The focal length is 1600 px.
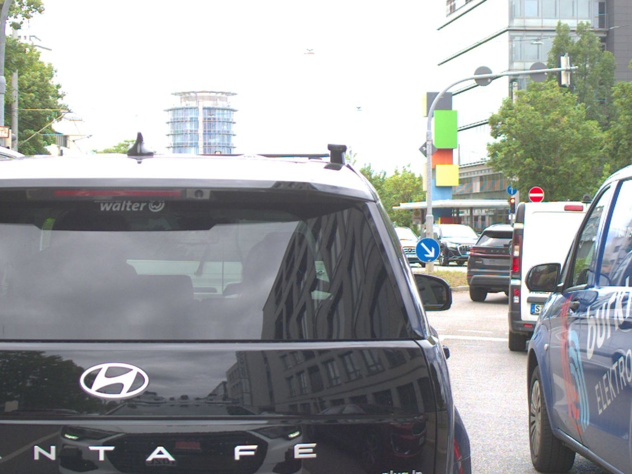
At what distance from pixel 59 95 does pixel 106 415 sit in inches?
2998

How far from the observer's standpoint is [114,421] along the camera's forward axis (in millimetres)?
3734

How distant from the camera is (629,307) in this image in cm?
743

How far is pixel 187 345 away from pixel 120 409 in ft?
0.84

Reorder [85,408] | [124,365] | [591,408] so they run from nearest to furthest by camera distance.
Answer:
[85,408]
[124,365]
[591,408]

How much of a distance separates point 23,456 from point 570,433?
234 inches

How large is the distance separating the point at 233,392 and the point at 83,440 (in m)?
0.38

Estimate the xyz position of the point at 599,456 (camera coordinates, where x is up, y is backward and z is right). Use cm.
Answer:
(-114, -841, 149)

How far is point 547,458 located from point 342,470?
634cm

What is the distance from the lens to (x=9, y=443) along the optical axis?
150 inches

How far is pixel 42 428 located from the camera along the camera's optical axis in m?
3.76

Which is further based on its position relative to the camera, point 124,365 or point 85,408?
point 124,365

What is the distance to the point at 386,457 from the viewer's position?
3953 millimetres

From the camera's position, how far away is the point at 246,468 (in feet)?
12.6

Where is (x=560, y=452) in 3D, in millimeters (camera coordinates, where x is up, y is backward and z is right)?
(-1270, -9489, 1451)

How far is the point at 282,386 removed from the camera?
3.72 meters

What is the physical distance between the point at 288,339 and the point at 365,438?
0.30 metres

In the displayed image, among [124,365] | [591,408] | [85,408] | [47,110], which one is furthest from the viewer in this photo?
[47,110]

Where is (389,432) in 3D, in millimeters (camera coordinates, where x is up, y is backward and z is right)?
(-467, -3858, 177)

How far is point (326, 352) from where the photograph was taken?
154 inches

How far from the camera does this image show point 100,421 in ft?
12.4

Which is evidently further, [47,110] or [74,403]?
[47,110]
